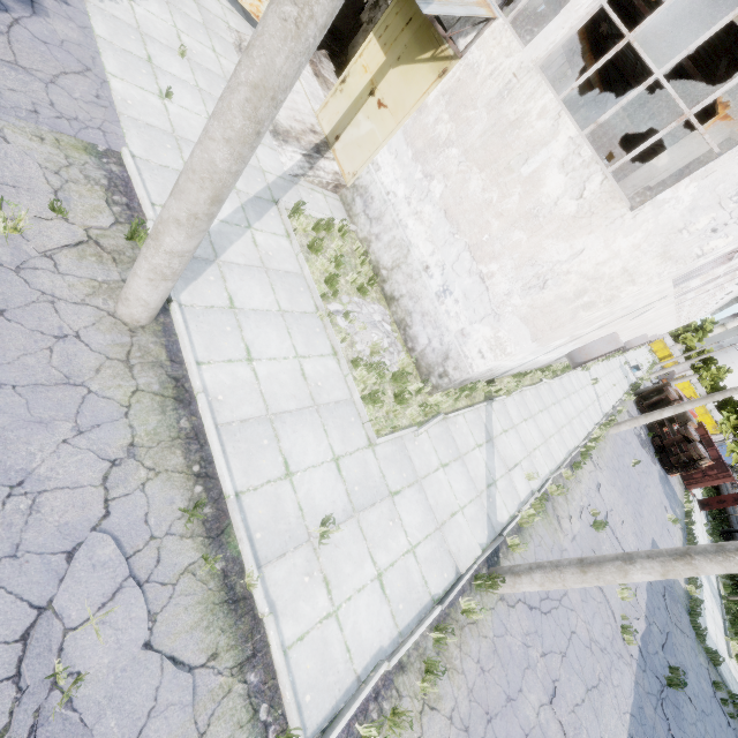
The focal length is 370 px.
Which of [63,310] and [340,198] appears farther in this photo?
[340,198]

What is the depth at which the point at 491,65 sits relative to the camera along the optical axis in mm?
7902

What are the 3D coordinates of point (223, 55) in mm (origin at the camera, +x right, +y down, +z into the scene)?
(-3938, -8451, 9961)

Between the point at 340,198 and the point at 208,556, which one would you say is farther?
the point at 340,198

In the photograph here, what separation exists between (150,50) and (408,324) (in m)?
8.30

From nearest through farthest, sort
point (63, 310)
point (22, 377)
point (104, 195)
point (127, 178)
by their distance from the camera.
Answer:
point (22, 377)
point (63, 310)
point (104, 195)
point (127, 178)

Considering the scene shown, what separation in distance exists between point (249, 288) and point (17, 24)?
5.40 meters

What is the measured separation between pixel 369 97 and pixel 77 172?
25.1 feet

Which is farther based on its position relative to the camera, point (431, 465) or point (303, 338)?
point (431, 465)

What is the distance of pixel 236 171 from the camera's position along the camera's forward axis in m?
3.54

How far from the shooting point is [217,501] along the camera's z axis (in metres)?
4.84

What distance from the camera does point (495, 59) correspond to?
25.7 feet

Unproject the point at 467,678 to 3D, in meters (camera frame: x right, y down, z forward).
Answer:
(1.70, 5.35, 6.38)

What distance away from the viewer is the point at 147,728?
3.46 metres

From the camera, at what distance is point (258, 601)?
4.55 meters

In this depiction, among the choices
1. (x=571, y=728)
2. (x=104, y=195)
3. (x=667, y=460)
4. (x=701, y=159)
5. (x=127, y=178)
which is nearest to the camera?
(x=104, y=195)

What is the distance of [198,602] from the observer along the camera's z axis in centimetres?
422

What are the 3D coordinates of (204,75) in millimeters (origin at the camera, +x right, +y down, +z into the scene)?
(-3987, -7121, 8953)

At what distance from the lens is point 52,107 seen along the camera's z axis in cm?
572

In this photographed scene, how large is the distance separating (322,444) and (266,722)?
11.6 feet

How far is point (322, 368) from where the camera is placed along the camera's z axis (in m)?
7.28

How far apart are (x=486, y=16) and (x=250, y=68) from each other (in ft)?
24.8

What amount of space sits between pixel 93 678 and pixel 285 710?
2140 millimetres
